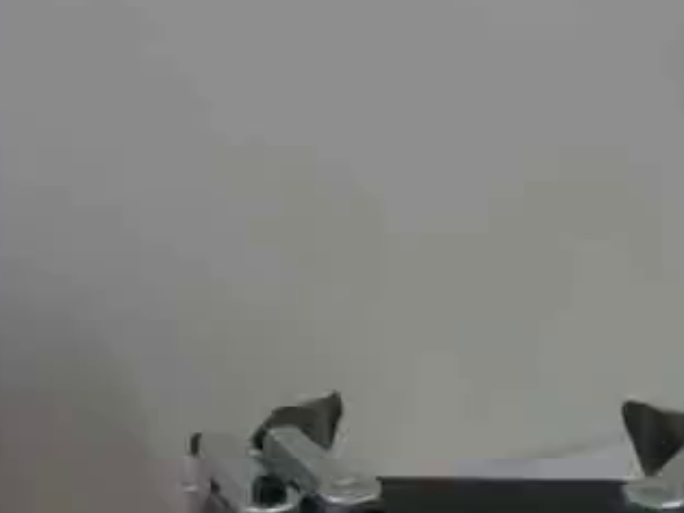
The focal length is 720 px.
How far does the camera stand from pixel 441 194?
68.4 cm

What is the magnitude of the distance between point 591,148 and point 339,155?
0.785 feet

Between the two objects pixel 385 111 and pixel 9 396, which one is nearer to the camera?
pixel 385 111

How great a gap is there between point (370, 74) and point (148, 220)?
0.887 feet

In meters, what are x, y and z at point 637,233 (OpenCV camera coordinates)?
(0.284, -0.022, 0.654)

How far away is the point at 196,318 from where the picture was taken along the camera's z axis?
0.78 m

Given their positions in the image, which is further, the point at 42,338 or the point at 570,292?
the point at 42,338

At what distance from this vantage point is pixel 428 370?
741 millimetres

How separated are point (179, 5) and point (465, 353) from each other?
433 millimetres

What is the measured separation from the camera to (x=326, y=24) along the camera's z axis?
0.66 meters

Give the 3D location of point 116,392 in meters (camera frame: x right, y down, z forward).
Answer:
(-0.238, 0.146, 0.820)

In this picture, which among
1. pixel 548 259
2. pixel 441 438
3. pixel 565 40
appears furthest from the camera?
pixel 441 438

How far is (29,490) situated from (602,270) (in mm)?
684

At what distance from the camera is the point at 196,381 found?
31.45 inches

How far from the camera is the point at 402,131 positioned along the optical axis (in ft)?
2.21

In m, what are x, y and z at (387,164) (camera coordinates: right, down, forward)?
(0.046, -0.089, 0.687)

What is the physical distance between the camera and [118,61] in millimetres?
712

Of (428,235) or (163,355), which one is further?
(163,355)

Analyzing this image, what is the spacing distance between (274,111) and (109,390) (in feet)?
1.18

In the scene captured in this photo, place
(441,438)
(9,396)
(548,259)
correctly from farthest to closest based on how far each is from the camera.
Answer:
(9,396) > (441,438) > (548,259)

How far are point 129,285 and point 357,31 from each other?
353 mm

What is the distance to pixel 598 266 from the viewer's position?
0.67 meters

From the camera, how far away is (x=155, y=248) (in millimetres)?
762
